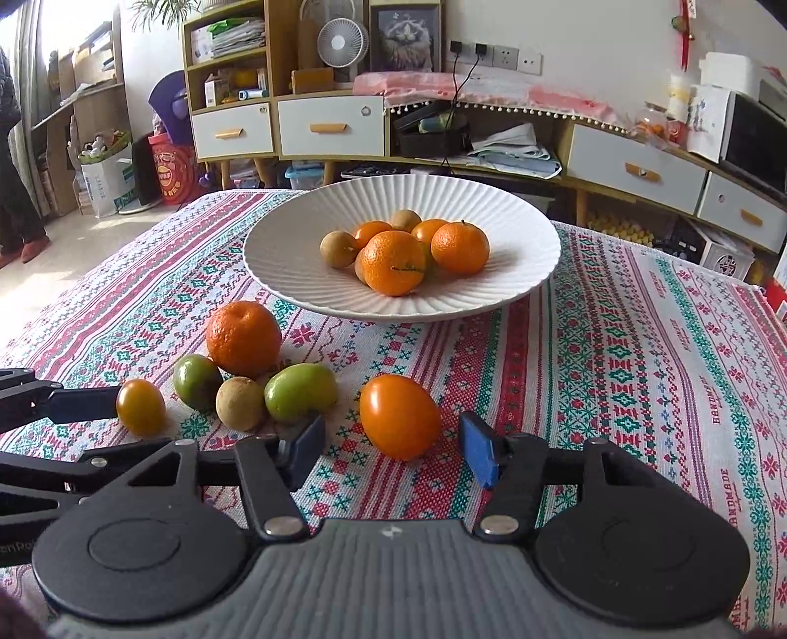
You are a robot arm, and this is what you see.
The brown round fruit at [337, 247]: which way does the small orange fruit at [460, 245] have to move to get there, right or left? left
Vertically in the frame, which direction is the desk fan at [343, 43] from the small orange fruit at [460, 245]: down or up? up
The small orange fruit at [460, 245] narrower than 15 millimetres? Return a boolean. false
